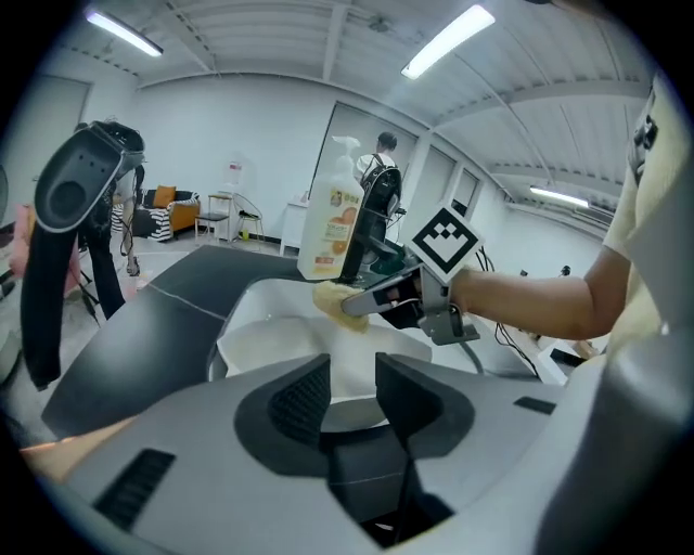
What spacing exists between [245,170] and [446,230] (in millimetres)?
2980

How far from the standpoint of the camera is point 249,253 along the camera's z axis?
15.88 inches

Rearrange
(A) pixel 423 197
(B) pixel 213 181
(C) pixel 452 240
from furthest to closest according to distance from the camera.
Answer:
1. (A) pixel 423 197
2. (B) pixel 213 181
3. (C) pixel 452 240

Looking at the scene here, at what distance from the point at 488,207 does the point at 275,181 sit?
441.3 centimetres

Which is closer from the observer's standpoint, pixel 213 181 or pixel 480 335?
pixel 480 335

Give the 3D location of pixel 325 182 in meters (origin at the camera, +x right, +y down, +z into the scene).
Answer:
(-0.045, -0.175, 0.282)

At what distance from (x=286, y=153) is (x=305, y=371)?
2933mm

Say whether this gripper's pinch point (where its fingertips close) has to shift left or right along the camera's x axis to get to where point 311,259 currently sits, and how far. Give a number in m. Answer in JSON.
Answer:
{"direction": "left", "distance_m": 0.088}

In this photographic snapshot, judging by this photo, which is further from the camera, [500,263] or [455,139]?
[500,263]

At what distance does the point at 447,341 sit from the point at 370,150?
312.7 centimetres

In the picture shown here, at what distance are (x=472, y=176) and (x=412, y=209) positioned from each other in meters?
1.710

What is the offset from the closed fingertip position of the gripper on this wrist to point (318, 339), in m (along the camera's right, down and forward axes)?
(-0.081, 0.097, 0.254)

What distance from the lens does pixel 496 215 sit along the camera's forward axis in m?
3.081

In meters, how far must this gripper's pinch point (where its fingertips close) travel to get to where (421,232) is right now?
0.132

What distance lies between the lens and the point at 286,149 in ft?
6.716

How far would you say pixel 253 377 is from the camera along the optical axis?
0.068 m

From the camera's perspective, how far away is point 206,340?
158mm

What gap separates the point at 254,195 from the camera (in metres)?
2.223

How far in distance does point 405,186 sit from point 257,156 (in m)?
2.484

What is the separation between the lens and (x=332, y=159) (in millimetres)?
2322

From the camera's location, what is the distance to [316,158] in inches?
87.77

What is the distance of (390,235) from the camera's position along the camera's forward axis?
3035mm

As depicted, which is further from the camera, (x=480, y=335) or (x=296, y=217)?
(x=296, y=217)

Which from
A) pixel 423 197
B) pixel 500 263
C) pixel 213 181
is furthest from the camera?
pixel 500 263

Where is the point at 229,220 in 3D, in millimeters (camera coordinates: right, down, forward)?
(-1721, -789, 1972)

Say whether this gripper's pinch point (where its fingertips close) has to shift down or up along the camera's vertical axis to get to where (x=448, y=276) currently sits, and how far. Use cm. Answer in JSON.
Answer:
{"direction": "up", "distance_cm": 5.2}

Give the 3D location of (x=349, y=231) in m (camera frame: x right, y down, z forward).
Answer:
(0.000, -0.098, 0.353)
